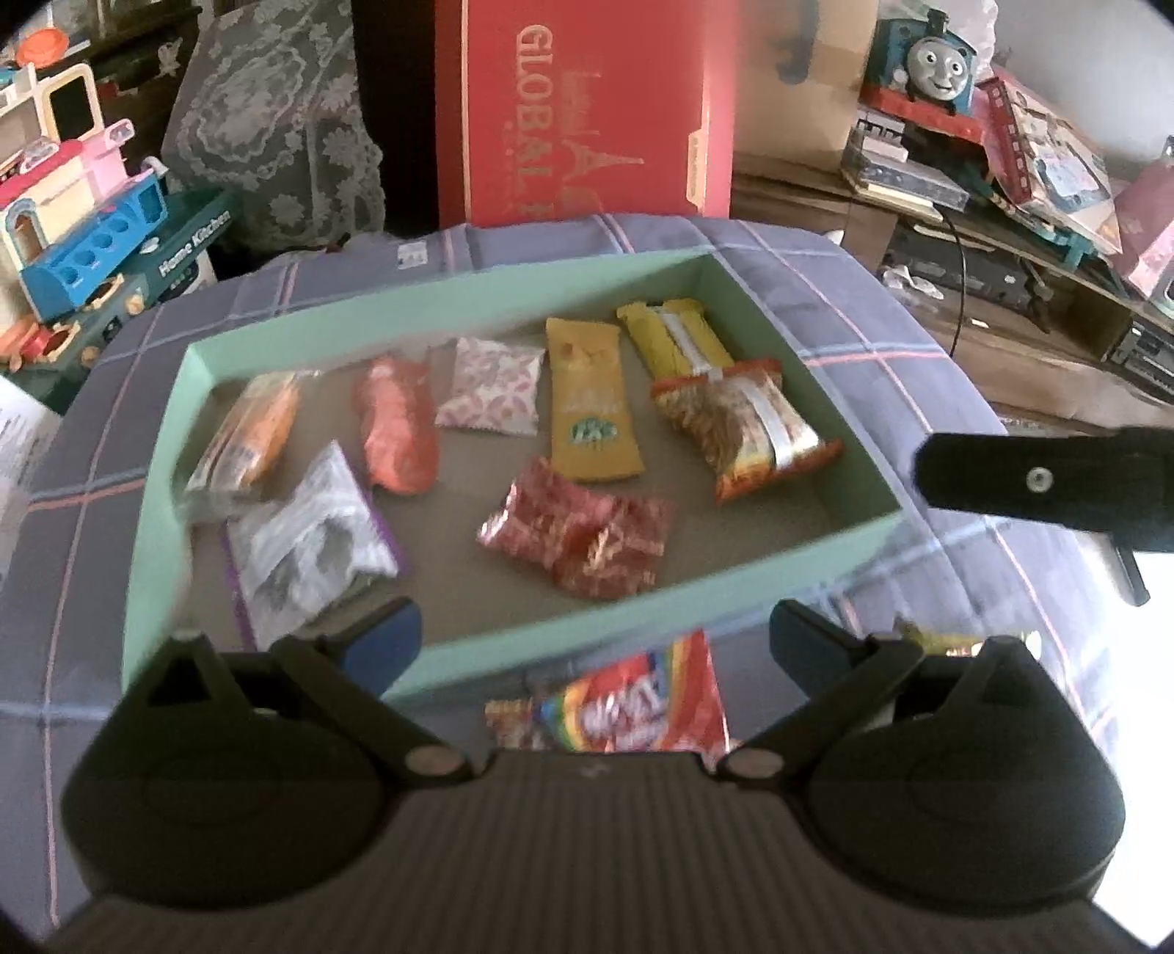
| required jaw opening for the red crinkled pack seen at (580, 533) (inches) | 2.0 |
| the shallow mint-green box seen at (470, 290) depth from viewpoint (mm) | 343 |
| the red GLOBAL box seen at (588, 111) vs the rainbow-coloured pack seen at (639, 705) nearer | rainbow-coloured pack |
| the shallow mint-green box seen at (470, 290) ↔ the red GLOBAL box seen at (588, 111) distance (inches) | 13.1 |
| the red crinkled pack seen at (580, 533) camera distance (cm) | 26.4 |
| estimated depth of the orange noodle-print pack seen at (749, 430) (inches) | 10.5 |
